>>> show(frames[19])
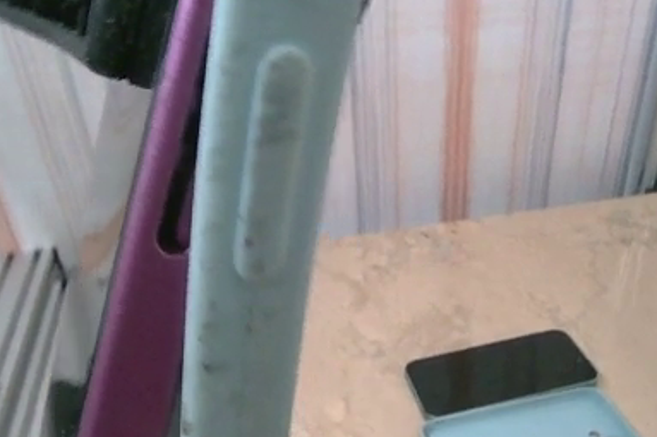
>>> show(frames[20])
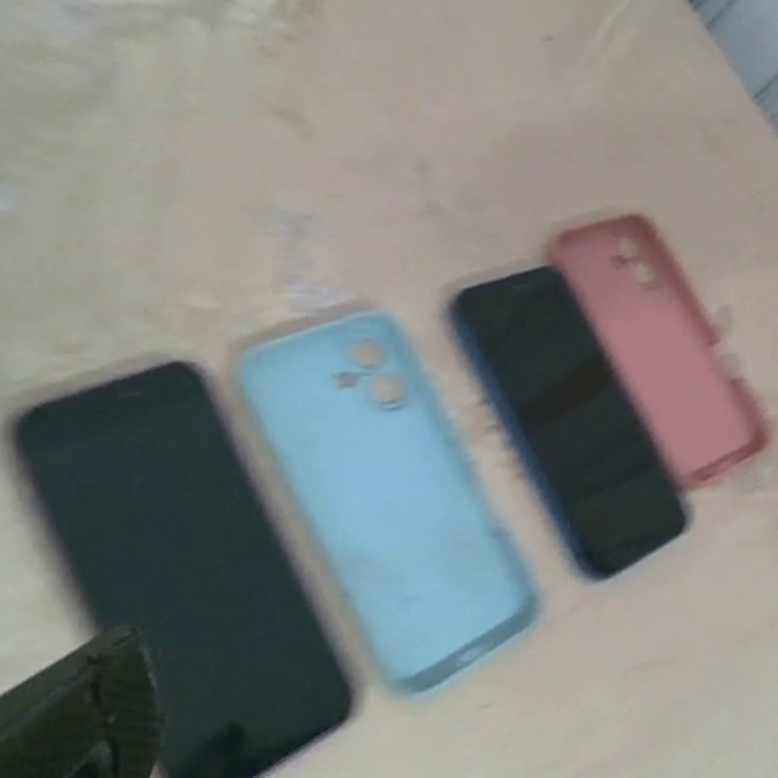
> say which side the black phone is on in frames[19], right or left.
Right
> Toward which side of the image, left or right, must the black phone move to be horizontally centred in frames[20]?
Right
